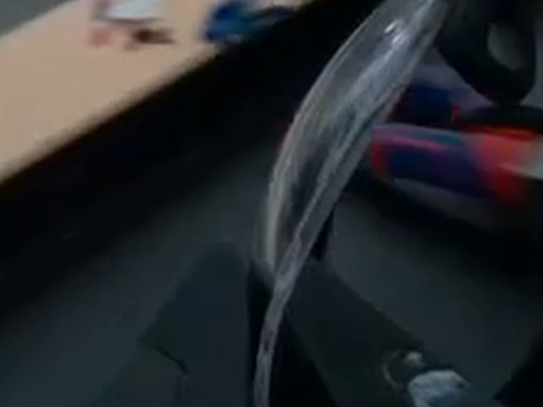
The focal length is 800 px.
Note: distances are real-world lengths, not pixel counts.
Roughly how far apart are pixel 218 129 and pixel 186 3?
1276 millimetres

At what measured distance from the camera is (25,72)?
1461 mm

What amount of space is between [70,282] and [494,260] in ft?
0.50

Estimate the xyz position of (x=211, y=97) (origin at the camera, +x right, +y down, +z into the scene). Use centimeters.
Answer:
(-2.7, -4.7, 35.2)

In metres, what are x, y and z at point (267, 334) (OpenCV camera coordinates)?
(-0.001, 0.014, 0.086)

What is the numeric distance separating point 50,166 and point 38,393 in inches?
3.51

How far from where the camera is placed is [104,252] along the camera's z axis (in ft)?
1.03

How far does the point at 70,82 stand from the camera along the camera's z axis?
1389mm

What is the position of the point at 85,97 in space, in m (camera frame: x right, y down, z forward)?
(-0.318, -0.180, 1.329)

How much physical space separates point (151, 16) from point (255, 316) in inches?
60.70

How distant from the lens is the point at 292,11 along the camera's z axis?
377 millimetres

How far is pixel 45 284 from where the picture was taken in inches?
11.90

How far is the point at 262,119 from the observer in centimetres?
36.9

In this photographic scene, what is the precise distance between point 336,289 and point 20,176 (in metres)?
0.23

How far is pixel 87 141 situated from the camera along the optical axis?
0.32 m

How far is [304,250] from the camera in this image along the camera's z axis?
99mm

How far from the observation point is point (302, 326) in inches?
3.22

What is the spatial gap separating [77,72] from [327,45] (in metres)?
1.10
